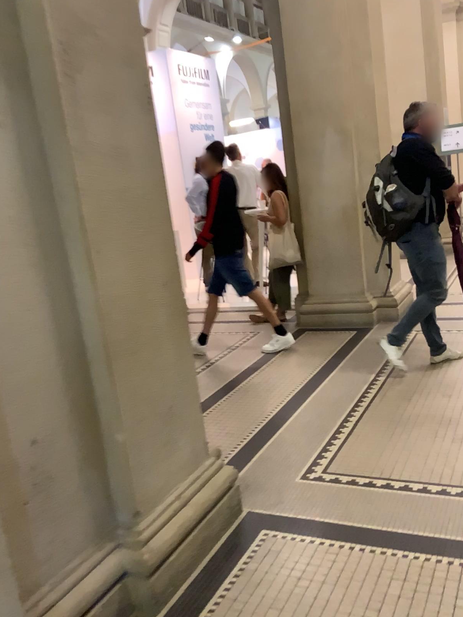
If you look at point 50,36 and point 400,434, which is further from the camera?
point 400,434

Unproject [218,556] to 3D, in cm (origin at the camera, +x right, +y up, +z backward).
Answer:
(-5, -98, -242)

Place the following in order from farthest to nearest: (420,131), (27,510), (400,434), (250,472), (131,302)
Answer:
(420,131) → (400,434) → (250,472) → (131,302) → (27,510)

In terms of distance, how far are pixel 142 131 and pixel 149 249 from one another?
0.44 metres

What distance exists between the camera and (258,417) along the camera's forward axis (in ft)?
12.4

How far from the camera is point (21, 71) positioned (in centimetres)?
191

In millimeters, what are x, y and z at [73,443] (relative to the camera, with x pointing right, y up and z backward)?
(-530, -454, -2063)

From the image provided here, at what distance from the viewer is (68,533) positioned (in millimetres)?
2022

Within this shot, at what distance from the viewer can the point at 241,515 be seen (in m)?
2.70

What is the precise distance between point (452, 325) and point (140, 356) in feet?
11.3

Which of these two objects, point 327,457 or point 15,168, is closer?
point 15,168

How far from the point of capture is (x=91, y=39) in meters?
2.06

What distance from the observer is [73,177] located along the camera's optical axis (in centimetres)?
198

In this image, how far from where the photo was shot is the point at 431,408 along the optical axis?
141 inches

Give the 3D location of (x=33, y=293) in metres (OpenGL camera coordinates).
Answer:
(-0.62, 0.05, -1.92)

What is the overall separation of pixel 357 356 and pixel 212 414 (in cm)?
142

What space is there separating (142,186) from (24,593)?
1.43 m

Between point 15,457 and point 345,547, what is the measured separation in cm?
131

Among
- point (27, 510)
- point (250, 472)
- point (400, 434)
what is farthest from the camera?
point (400, 434)

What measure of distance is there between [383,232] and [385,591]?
253cm

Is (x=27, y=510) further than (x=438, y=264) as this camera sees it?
No

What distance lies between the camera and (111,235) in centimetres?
213

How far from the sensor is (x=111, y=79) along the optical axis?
7.05ft
